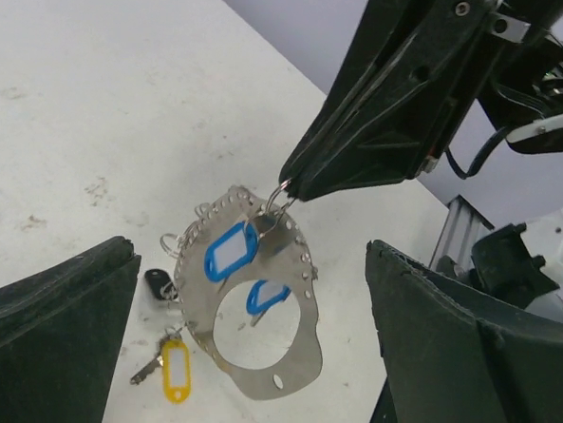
Question: Suppose a sound pulse were emitted from the camera. Which would it hit sooner, the blue tag at (233, 251) or the yellow tag at (174, 351)?
Answer: the blue tag

Question: Swinging the camera to the left, is the yellow tag at (174, 351) lost from view later or earlier than the middle of the current shot?
Answer: later

Question: Suppose the photo is turned upside down. Does the blue tag at (233, 251) end up nearer the bottom than the yellow tag at (174, 351)?
Answer: yes

Question: If someone denied that the blue tag at (233, 251) is nearer the camera than the yellow tag at (174, 351), would they be right or wrong?
Answer: wrong

